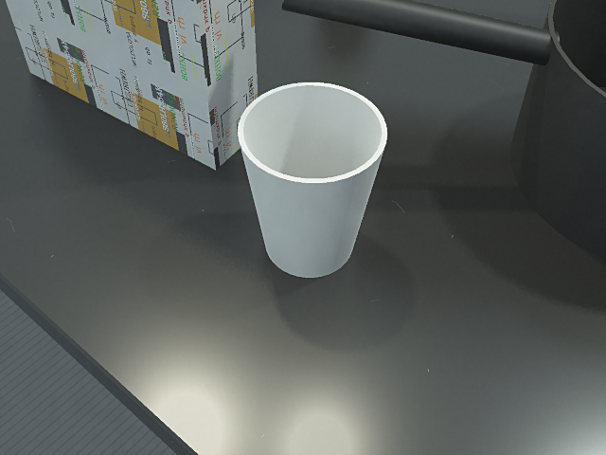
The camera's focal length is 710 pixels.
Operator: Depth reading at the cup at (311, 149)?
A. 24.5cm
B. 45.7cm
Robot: B
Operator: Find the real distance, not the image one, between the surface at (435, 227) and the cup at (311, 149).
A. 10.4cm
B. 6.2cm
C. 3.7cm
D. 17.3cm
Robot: A
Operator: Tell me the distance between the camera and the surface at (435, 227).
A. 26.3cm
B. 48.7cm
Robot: B
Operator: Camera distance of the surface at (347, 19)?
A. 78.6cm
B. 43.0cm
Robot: B
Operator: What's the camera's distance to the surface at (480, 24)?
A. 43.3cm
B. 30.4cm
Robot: A
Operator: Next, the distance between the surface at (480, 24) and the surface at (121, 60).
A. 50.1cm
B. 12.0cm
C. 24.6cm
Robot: C
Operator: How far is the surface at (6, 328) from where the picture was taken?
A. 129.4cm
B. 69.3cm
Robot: A
